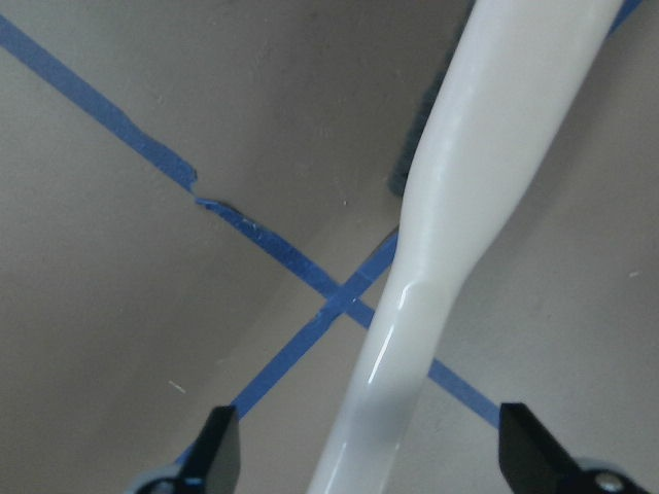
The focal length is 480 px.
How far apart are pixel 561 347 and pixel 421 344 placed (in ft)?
0.36

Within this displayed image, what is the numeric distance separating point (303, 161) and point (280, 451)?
0.15m

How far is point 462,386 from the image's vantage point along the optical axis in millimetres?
236

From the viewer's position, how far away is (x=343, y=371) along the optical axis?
0.23 m

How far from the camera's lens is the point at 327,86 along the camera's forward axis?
0.622ft

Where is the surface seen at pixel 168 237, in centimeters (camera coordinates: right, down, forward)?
(-7.4, -0.3, 21.0)

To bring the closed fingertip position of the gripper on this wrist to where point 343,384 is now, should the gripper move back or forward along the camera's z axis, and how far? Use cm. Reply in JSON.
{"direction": "forward", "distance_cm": 7.6}

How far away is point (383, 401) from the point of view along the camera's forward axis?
6.15 inches

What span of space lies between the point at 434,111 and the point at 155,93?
11.2 centimetres

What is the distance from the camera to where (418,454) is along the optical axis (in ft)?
0.82

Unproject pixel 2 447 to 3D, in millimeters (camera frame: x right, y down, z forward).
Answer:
(-175, 107, 248)

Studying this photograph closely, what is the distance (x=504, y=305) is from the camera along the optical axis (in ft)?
0.73

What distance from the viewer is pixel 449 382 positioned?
23.5 centimetres

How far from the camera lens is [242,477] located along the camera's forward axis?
0.25 metres

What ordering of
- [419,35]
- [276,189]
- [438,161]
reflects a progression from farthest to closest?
[276,189]
[419,35]
[438,161]

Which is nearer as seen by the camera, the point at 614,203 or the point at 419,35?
the point at 419,35

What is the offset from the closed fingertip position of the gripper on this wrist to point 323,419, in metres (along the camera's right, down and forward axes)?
(-0.017, 0.029, 0.082)

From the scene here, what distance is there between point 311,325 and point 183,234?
0.235 ft

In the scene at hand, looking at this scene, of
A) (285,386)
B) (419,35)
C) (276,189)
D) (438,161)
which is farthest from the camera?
(285,386)

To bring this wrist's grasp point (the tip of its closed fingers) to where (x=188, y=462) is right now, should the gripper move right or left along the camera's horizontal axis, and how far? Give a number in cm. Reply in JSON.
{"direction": "left", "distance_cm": 4.6}

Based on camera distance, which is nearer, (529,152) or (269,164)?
(529,152)

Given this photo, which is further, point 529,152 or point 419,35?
point 419,35

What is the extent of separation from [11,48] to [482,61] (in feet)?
0.58

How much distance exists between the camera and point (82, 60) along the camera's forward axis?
0.612 feet

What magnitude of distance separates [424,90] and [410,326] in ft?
0.31

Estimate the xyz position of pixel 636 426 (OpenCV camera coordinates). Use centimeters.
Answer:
(15.5, 9.4, 24.3)

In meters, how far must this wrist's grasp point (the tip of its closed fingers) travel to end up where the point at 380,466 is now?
0.02
